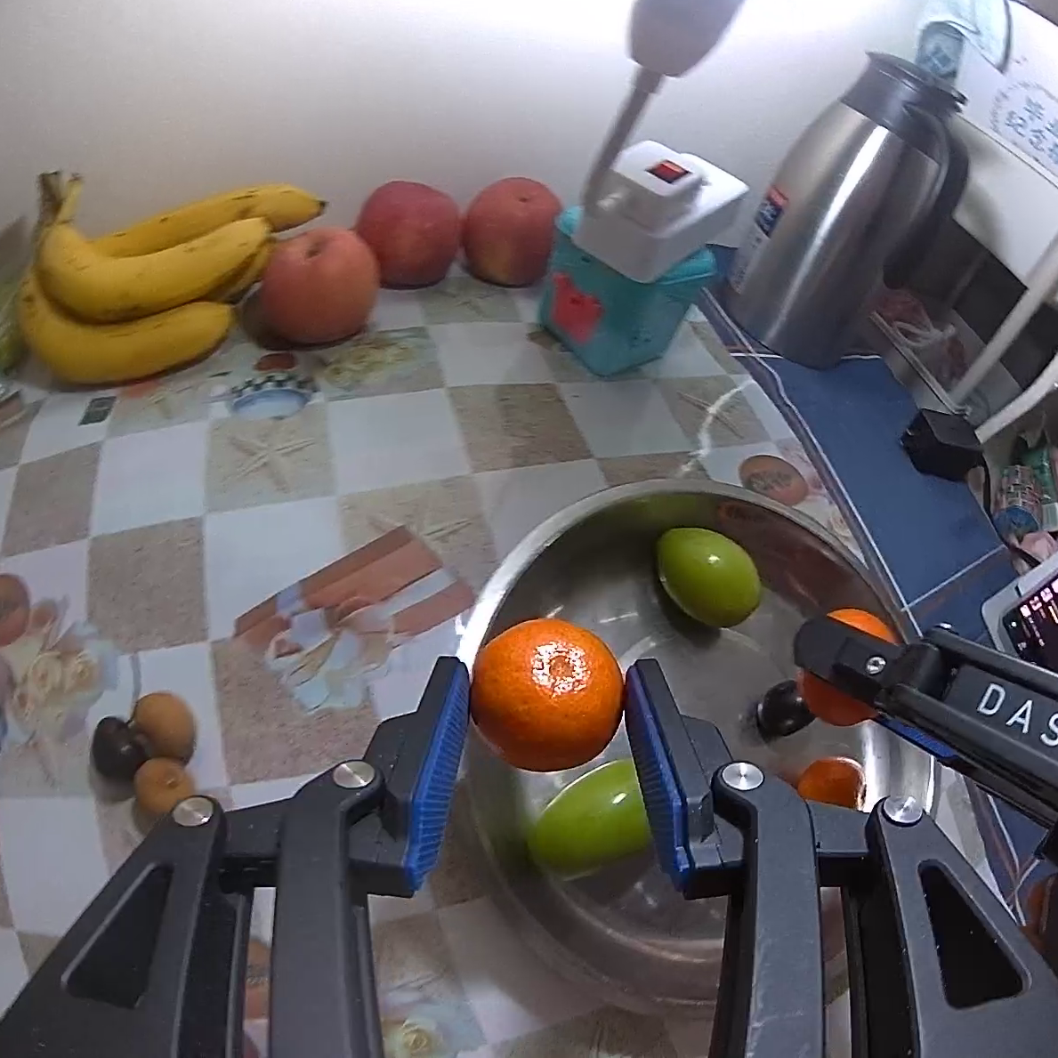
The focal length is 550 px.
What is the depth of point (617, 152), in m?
0.163
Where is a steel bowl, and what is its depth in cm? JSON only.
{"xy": [617, 927], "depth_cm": 16.7}
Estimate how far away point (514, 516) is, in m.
0.259
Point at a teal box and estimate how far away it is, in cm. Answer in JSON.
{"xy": [617, 325], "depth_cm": 29.6}
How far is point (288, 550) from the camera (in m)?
0.225
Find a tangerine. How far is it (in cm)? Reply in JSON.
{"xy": [548, 686], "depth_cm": 11.0}
